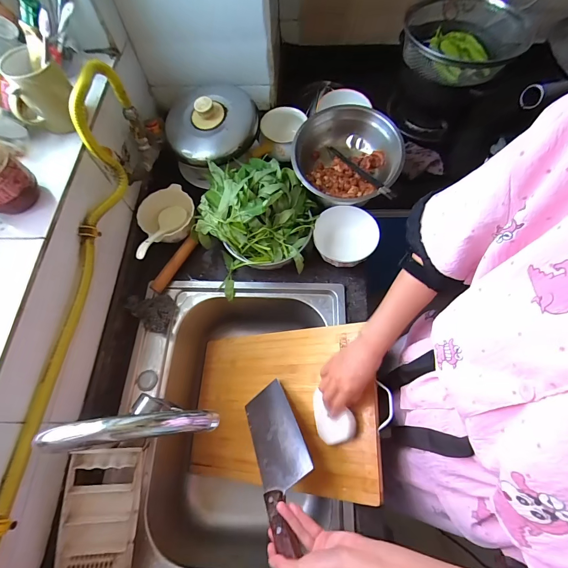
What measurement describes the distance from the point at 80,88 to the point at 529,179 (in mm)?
610

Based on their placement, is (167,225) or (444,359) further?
(167,225)

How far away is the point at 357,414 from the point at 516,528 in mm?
278

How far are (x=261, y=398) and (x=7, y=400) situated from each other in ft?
1.965

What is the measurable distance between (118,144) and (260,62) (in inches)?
14.77

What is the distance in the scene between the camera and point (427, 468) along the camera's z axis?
0.485m

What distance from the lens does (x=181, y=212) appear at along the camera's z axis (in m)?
0.780

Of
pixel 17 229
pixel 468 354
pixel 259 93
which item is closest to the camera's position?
pixel 468 354

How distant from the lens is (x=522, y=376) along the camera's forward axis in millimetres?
260

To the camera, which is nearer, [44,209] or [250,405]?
[44,209]

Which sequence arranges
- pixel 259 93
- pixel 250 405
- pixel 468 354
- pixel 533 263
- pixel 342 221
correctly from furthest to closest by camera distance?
pixel 259 93 > pixel 342 221 > pixel 250 405 > pixel 468 354 > pixel 533 263

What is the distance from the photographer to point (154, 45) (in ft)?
2.460

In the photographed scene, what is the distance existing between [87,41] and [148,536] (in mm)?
964

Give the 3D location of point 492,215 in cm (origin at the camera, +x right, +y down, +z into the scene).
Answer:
(20.5, -6.7, 31.5)

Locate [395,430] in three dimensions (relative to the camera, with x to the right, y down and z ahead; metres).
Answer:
(0.207, 0.272, 0.595)

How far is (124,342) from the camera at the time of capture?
66.0 centimetres

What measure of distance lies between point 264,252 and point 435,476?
46.9 cm

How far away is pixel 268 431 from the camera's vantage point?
1.882ft

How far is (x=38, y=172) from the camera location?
1.810 ft

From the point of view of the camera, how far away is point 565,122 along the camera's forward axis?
8.90 inches

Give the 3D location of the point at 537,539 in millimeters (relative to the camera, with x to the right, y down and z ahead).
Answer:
(212, 214, 269)

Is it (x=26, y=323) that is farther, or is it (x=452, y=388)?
(x=26, y=323)

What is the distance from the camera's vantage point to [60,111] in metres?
0.545
